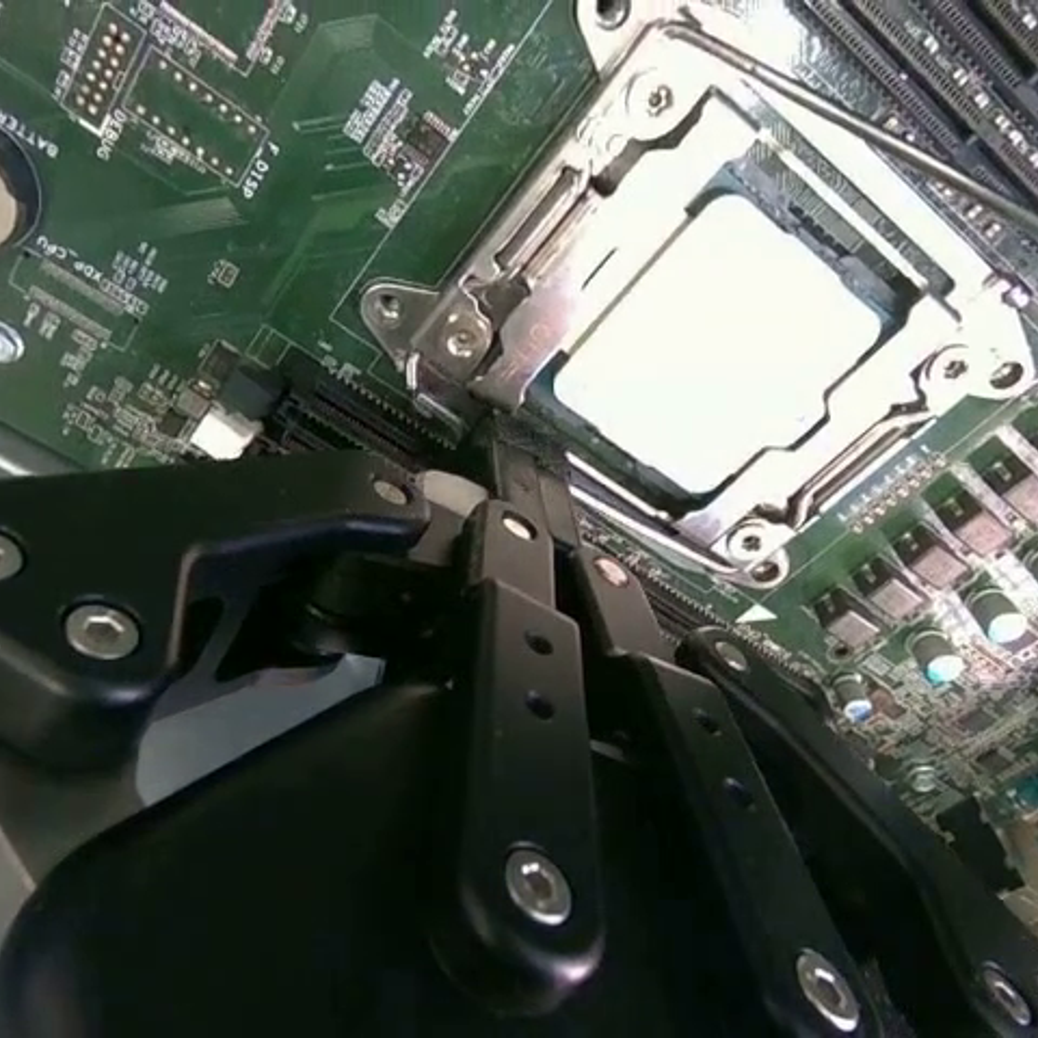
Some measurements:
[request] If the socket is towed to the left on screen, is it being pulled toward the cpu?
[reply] no
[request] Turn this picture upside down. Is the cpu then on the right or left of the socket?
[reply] left
